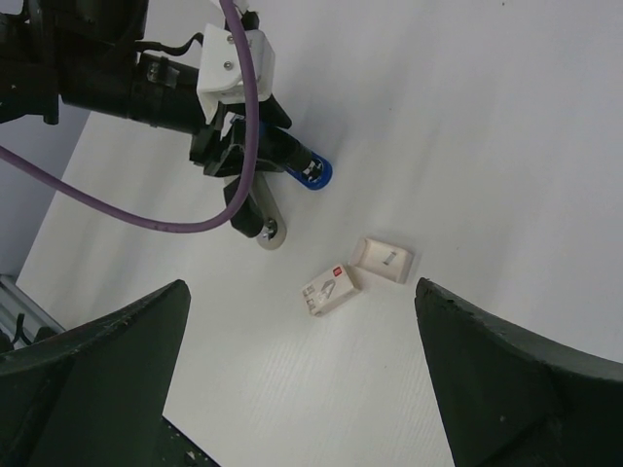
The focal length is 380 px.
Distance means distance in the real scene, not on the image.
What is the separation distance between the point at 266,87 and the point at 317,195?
16.3 centimetres

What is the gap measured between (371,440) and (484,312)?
27.1 cm

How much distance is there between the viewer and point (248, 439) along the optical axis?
0.386 metres

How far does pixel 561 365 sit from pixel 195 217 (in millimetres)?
476

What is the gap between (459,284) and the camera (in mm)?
327

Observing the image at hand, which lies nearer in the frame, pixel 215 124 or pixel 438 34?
pixel 215 124

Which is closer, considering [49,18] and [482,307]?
[49,18]

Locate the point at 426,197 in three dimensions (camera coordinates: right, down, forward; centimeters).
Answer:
(10.9, -3.8, 36.0)

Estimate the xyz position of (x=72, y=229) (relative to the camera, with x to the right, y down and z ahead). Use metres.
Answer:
(-0.402, -0.013, 0.636)

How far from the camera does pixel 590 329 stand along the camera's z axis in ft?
0.908

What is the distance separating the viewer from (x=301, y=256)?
409mm

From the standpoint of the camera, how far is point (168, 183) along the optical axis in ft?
1.785

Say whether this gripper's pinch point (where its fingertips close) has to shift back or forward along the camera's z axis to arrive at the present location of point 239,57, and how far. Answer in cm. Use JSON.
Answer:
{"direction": "forward", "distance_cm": 9.0}

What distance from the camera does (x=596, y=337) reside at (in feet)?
0.900

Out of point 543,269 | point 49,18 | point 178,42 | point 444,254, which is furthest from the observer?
point 178,42

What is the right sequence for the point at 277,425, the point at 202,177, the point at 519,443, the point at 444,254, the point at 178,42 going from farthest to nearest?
1. the point at 178,42
2. the point at 202,177
3. the point at 277,425
4. the point at 444,254
5. the point at 519,443

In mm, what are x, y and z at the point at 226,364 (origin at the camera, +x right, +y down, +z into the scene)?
(-94, 141, 421)

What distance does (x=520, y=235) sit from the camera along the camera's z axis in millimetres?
314

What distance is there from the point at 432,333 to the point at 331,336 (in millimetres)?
252

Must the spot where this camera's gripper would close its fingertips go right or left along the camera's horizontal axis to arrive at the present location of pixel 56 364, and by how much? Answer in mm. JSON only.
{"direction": "left", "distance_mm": 44}

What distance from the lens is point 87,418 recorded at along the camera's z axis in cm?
7.9

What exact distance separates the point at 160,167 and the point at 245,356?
31.5 centimetres

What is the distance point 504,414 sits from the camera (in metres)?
0.083

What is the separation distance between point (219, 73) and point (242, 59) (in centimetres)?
3.0

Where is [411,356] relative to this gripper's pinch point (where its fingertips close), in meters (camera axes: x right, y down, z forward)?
(0.091, 0.084, 0.182)

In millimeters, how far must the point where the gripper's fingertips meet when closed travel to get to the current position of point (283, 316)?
261
